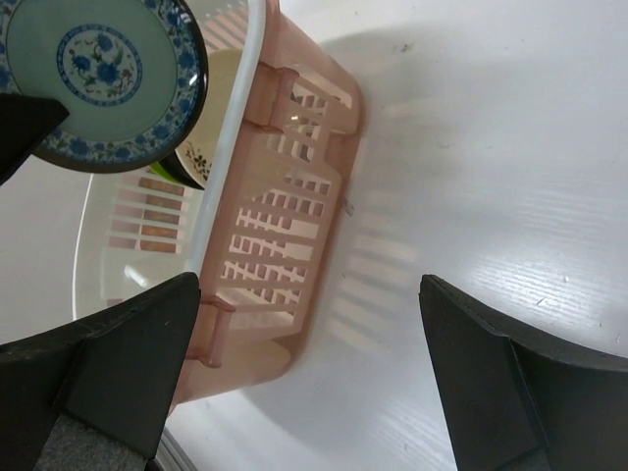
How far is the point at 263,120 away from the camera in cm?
27.7

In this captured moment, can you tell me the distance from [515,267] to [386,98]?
21.2cm

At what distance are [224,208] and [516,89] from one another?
245 millimetres

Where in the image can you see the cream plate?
(211, 109)

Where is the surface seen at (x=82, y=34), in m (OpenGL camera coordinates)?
(-0.165, 0.136, -0.262)

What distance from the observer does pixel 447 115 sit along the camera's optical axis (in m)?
0.340

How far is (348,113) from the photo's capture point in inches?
14.88

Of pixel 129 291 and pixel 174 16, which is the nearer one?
pixel 174 16

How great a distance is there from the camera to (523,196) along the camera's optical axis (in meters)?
0.284

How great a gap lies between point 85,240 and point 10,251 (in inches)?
12.16

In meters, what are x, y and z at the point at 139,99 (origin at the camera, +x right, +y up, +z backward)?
(-0.142, 0.103, -0.296)

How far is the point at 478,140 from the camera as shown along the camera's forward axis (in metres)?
0.316

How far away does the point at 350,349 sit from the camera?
1.213 ft

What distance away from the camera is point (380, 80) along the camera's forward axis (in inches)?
15.83

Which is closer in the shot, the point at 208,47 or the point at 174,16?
the point at 174,16

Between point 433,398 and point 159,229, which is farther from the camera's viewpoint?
point 159,229

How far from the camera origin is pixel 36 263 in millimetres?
703

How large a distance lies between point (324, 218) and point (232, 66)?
18.1 cm

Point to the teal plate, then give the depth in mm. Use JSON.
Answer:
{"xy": [103, 69], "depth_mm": 277}
